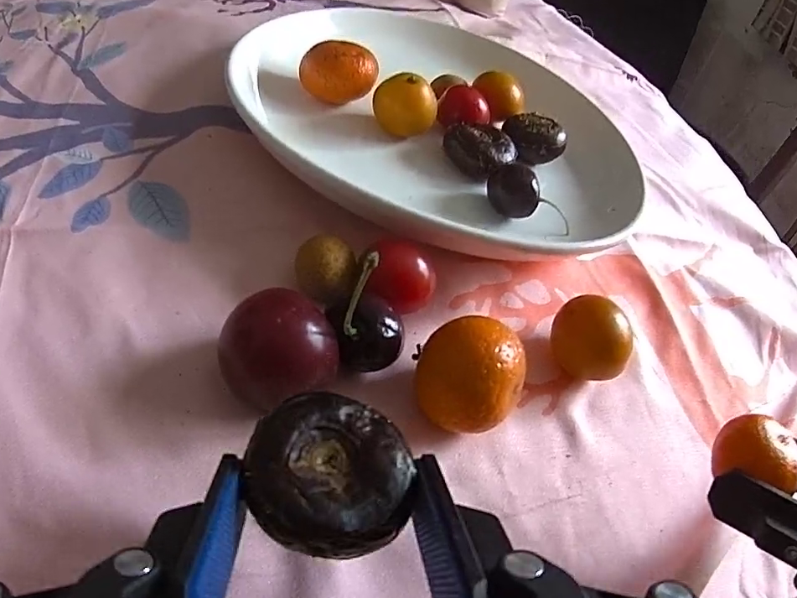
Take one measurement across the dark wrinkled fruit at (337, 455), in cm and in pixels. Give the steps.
Real size ~ 3.9 cm
Edge pixels: (304, 554), (356, 400)
Apparent size = sqrt((356 - 304)**2 + (554 - 400)**2) = 163 px
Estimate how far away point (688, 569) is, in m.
0.152
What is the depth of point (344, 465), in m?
0.116
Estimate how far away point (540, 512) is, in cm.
16.8
